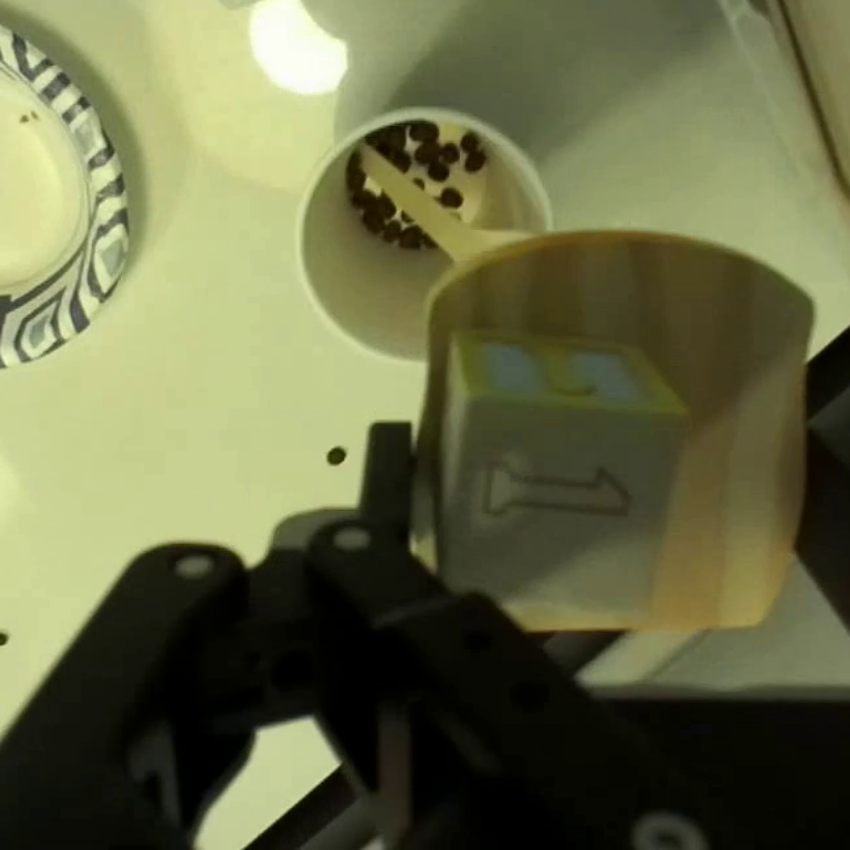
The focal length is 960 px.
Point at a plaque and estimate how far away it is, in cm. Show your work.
Position in the image: (748, 428)
Edge pixels: (600, 628), (624, 232)
Apparent size = sqrt((624 - 600)^2 + (628 - 232)^2) = 397 px
True size ≈ 6.3 cm
Distance from the camera = focal length * true size / apparent size = 960 * 6.3 / 397 = 15.2 cm
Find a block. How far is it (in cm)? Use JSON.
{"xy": [561, 503], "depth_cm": 13.9}
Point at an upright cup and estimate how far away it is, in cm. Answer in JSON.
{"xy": [367, 285], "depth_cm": 37.7}
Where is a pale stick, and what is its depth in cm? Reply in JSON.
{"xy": [410, 192], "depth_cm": 39.8}
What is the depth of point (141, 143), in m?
0.418
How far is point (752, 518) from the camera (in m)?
0.161
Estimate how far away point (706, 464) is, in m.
0.160
